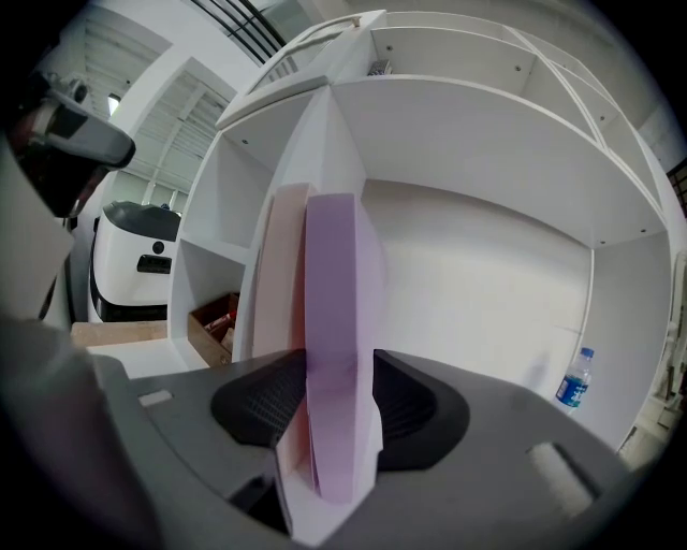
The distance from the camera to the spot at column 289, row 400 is 0.075 meters.
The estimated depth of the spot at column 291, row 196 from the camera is 0.125 meters.
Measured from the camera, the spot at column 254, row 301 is 0.151 meters away.
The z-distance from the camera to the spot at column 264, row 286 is 0.124 meters.
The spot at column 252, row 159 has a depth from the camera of 0.331 meters.
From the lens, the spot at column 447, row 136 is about 0.176 meters away.
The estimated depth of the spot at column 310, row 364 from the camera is 0.101 meters.
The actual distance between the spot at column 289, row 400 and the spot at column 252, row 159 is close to 0.482 meters.
